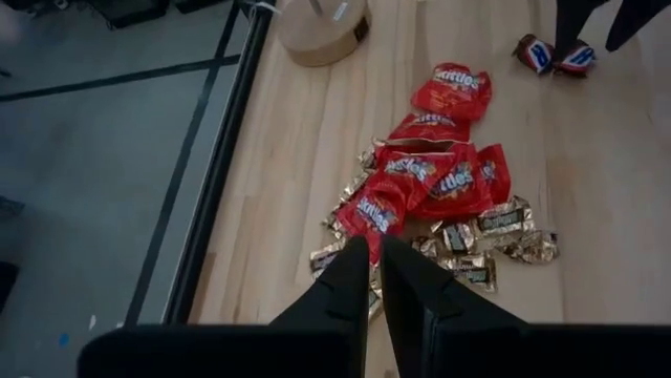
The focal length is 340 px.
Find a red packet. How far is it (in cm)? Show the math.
Location: (453, 96)
Opposite edges: (425, 83), (489, 100)
Size in the image = sqrt((489 - 425)^2 + (100 - 83)^2) = 66 px
Real size ≈ 7.4 cm
Depth = focal length * real size / size in the image = 340 * 7.4 / 66 = 38.1 cm
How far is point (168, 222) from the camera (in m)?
1.628
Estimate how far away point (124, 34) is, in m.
2.511
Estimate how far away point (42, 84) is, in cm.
262.4
